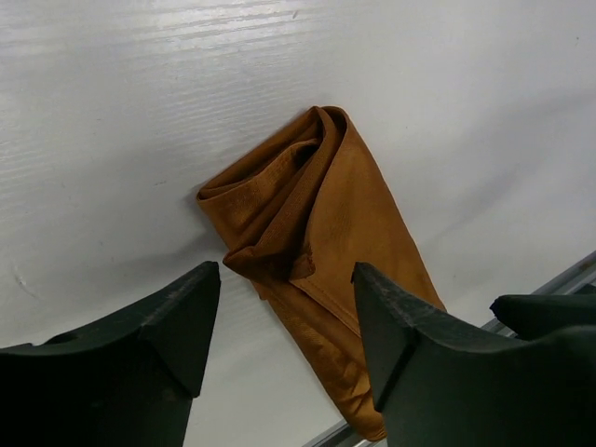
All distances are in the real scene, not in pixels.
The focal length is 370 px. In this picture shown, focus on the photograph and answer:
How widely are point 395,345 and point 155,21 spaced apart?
0.459 feet

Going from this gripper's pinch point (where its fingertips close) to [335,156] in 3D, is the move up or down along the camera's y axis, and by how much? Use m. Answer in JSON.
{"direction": "up", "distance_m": 0.049}

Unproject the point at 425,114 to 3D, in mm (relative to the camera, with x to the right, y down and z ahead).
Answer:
(76, -70, 221)

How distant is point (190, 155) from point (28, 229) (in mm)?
67

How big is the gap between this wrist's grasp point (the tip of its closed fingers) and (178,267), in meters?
0.056

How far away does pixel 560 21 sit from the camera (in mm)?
260

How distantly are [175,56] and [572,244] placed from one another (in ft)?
1.440

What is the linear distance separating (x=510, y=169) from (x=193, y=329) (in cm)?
27.6

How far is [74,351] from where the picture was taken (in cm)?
6.1

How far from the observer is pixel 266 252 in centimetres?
16.5

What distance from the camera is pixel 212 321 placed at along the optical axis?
0.141 meters

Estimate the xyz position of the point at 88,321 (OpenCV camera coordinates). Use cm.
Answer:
(-9.3, 4.1, 15.8)

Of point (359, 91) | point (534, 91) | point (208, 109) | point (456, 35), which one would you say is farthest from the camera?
point (534, 91)

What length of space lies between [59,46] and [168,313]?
101 mm

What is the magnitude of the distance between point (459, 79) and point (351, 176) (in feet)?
0.365

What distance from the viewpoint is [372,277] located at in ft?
0.406

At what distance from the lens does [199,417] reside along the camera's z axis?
0.207 m

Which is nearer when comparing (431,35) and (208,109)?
(208,109)

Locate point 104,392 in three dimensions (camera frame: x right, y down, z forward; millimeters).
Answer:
(-35, 29, 65)

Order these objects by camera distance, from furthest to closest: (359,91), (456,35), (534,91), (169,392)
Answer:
(534,91), (456,35), (359,91), (169,392)

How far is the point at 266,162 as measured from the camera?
0.172m

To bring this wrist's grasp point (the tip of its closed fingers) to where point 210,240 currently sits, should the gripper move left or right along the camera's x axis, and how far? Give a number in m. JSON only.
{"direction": "left", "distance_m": 0.037}

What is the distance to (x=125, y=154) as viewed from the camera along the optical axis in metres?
0.144

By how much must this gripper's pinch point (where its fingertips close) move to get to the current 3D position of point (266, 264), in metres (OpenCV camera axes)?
(-0.010, 0.000, 0.023)

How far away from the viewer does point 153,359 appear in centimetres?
8.6

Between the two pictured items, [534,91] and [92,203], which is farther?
[534,91]

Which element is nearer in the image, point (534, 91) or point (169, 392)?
point (169, 392)
